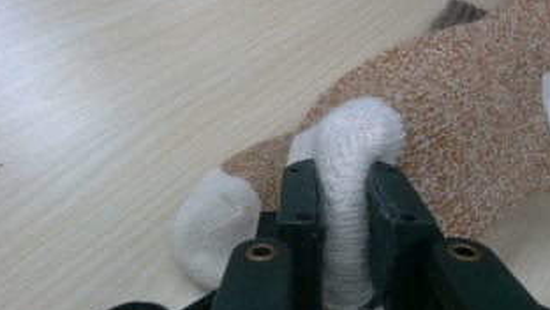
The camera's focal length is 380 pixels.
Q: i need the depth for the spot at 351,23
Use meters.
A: 0.345 m
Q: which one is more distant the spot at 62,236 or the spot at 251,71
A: the spot at 251,71
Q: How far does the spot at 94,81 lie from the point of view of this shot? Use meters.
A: 0.293 m
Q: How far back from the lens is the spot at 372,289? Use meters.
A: 0.094 m
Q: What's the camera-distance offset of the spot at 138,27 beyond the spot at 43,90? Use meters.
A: 0.045 m
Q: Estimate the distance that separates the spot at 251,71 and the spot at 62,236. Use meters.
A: 0.170 m
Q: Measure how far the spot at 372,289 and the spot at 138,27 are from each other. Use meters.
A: 0.310 m
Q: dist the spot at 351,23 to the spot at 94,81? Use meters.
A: 0.218 m
